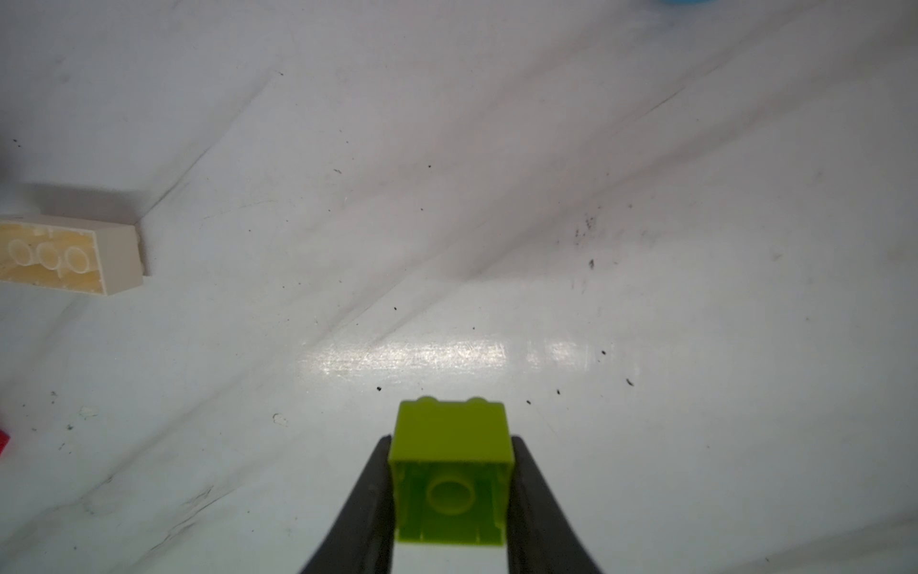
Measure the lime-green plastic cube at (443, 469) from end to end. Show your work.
True size ≈ 3.1 cm
Opposite edges: (390, 468), (511, 472)
Size in the image = √((511 − 390)² + (472 − 468)²) = 121 px
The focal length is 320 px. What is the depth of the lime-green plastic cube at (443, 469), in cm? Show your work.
Depth = focal length × true size / size in the image = 320 × 3.1 / 121 = 8.2 cm
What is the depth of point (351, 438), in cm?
19.6
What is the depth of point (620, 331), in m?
0.162
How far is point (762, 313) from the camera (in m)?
0.153
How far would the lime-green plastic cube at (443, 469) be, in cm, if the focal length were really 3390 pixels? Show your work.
Depth = focal length × true size / size in the image = 3390 × 3.1 / 121 = 86.9 cm
